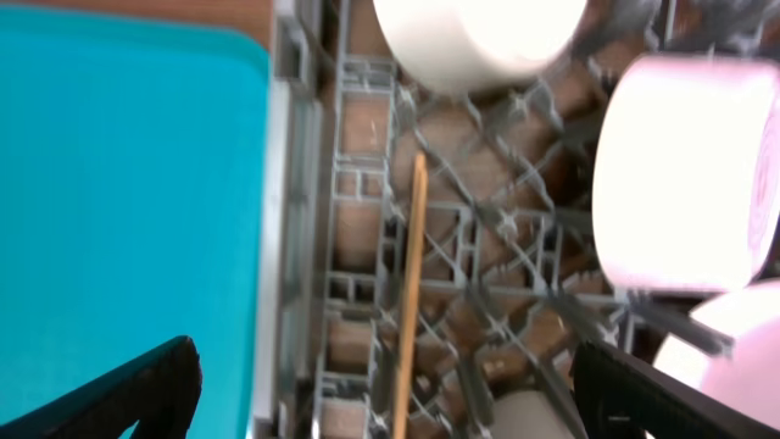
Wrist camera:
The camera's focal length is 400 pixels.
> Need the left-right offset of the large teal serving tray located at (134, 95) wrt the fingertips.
Left: 18 cm
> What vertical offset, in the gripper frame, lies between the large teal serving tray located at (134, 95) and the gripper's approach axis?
Up: 3 cm
